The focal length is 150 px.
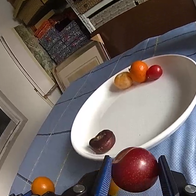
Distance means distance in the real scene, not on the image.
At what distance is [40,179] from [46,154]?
0.203 m

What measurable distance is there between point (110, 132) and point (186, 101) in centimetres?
12.0

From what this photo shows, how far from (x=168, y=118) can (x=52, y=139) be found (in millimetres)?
346

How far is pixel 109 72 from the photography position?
54.0cm

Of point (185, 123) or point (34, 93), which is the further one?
point (34, 93)

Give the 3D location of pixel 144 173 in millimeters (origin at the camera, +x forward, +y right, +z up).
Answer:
(99, 32, -54)

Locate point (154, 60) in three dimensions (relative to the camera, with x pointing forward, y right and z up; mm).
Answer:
(315, 120, 86)

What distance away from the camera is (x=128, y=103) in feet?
0.975

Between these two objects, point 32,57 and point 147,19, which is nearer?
point 147,19

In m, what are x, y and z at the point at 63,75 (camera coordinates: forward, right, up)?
(1.507, -0.347, 0.227)

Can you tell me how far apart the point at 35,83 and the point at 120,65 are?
1179mm

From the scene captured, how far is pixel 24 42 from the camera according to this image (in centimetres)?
143.3

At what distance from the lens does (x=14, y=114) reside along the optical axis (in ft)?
4.326

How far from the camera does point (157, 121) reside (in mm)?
209

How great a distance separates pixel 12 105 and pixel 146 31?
4.204 feet

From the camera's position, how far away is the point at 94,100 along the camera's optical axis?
364mm

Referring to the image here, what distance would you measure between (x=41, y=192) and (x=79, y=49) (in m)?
1.273

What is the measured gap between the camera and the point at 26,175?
0.386 meters

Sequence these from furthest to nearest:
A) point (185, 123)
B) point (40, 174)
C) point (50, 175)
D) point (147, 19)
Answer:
point (147, 19) → point (40, 174) → point (50, 175) → point (185, 123)

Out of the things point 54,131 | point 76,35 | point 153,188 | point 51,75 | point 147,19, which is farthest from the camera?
point 51,75

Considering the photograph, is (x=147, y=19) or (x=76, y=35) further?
(x=76, y=35)

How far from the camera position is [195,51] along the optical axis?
299mm

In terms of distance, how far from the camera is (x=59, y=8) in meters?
1.481
